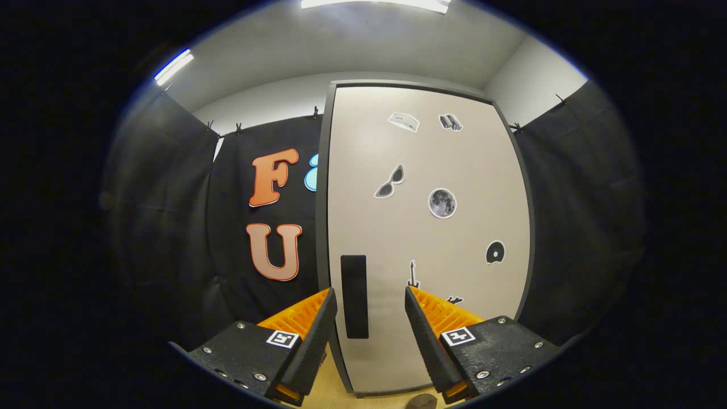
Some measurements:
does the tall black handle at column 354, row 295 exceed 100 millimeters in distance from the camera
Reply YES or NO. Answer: YES
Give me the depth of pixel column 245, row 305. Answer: about 705 millimeters
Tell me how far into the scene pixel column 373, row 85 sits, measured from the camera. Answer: about 287 millimeters
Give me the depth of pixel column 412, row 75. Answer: about 1253 millimeters
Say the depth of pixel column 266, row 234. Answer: about 779 millimeters
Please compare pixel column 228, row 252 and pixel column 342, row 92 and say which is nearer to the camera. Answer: pixel column 342, row 92
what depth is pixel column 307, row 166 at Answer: about 846 millimeters
